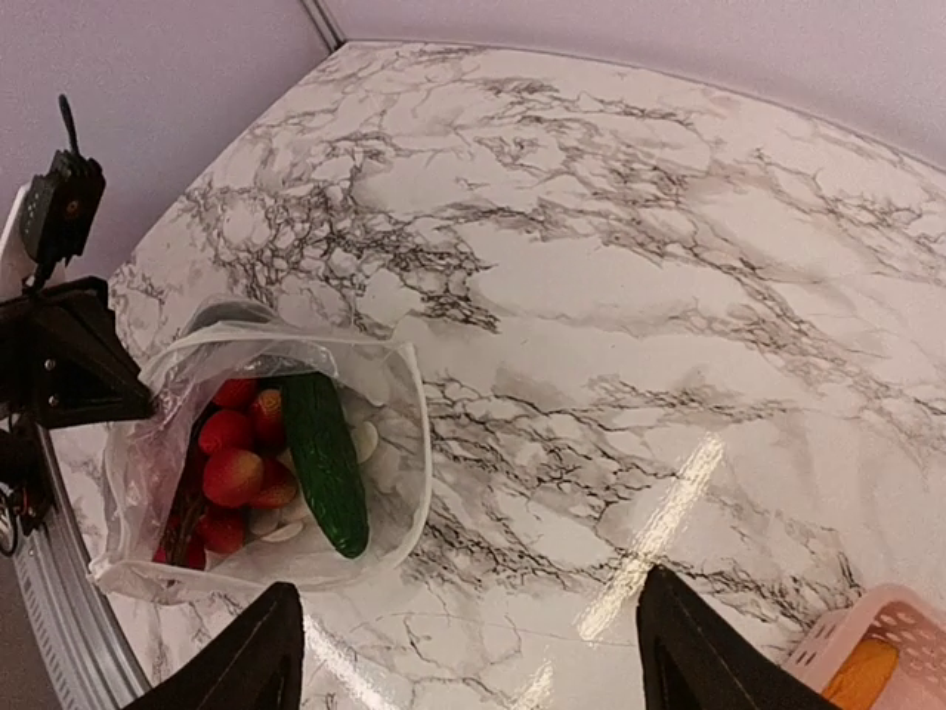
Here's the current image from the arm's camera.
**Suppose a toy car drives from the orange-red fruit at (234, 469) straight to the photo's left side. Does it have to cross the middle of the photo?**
no

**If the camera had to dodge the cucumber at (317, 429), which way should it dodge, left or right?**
right

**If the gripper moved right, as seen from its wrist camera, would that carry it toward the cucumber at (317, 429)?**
no

